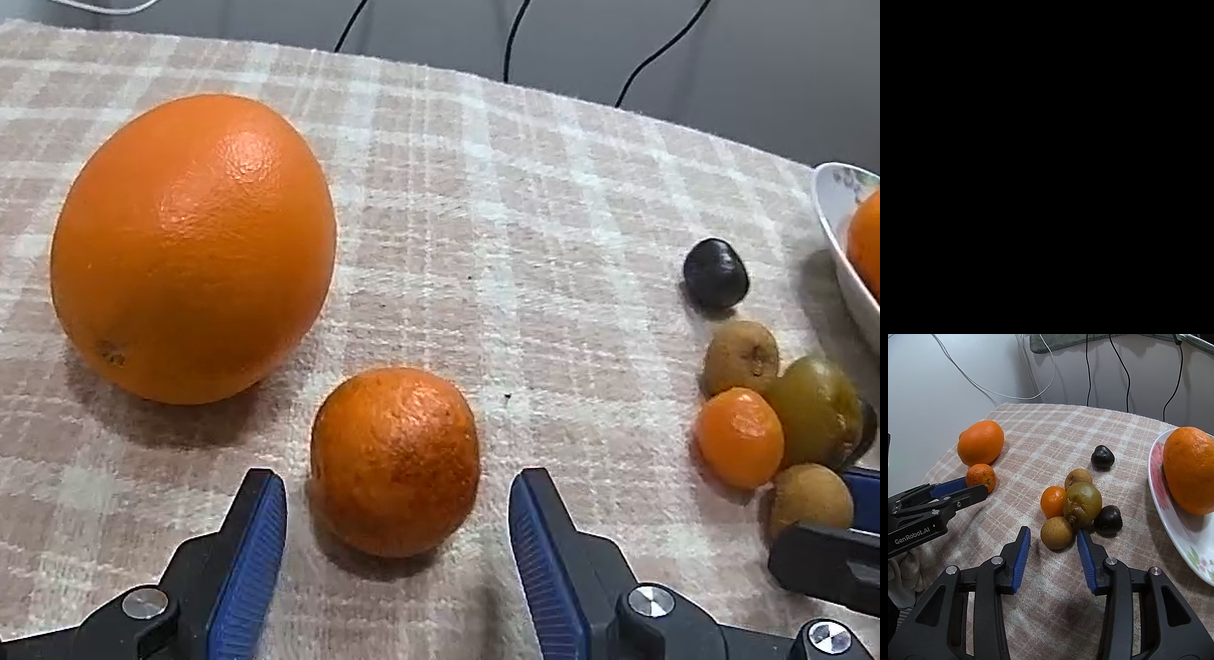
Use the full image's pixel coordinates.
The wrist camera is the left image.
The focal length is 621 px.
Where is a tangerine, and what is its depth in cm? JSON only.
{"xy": [396, 463], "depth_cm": 10.9}
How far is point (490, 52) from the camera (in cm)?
46.3
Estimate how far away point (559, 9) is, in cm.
43.3
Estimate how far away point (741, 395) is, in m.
0.154
